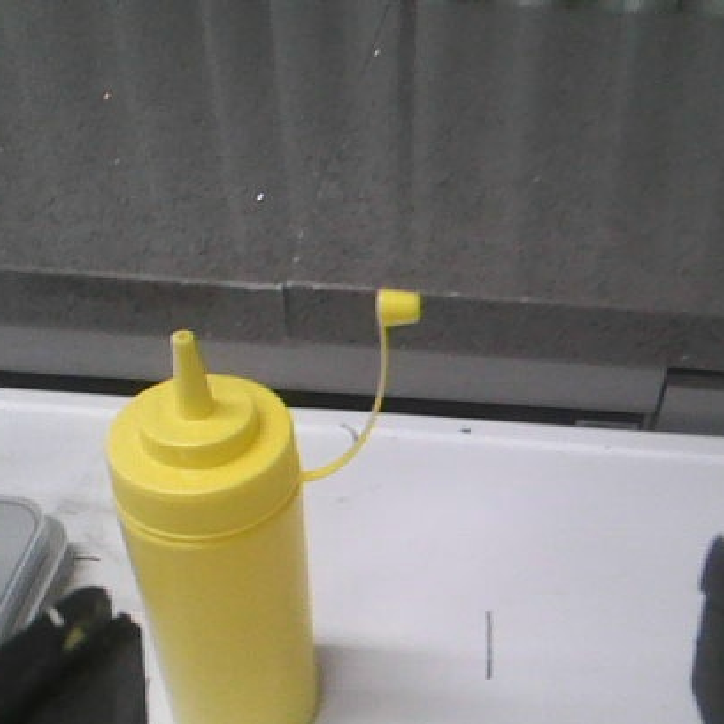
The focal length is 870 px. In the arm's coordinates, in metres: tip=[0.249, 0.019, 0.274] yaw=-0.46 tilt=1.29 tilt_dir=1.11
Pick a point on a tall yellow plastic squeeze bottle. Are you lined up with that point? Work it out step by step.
Tall yellow plastic squeeze bottle: at (218, 574)
Spot straight below the gripper: below the image
Gap right in the image ≈ -0.062 m
Gap up in the image ≈ 0.121 m
Image right, in the arm's axes = (cos(yaw), sin(yaw)) = (cos(-0.46), sin(-0.46)) = (0.896, -0.444)
Image up, in the arm's axes = (-sin(yaw), cos(yaw)) = (0.444, 0.896)
Move = gap right × image right + gap up × image up = -0.062 × (0.896, -0.444) + 0.121 × (0.444, 0.896) = (-0.002, 0.136) m
New position = tip + move = (0.249, 0.019) + (-0.002, 0.136) = (0.247, 0.155) m
Distance to move = √((-0.002)² + 0.136²) = 0.136 m
Lined up (within 0.02 m)? 0.136 ≥ 0.02, so no
